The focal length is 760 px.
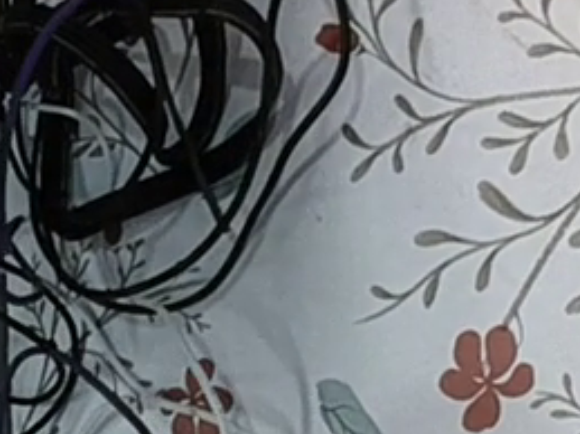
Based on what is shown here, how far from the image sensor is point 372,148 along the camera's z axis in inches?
6.19

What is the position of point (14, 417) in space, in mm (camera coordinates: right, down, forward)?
(-70, 51, 183)

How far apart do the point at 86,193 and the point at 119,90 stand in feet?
0.155

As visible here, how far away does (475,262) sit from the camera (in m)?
0.143

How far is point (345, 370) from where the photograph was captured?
0.149 metres

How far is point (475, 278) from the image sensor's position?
142 millimetres

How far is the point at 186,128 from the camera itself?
0.563ft

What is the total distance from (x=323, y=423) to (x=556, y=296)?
5.2cm

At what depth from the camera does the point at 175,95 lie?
0.596ft

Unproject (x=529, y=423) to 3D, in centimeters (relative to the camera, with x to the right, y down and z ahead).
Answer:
(4.4, 3.6, 13.1)

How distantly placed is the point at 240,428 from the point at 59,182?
0.261 feet

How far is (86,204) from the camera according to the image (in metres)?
0.175

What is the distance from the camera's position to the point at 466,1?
155mm

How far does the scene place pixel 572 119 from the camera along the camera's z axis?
141 millimetres

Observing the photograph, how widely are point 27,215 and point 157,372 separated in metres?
0.060

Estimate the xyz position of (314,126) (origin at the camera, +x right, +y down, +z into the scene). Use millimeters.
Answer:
(5, -19, 164)
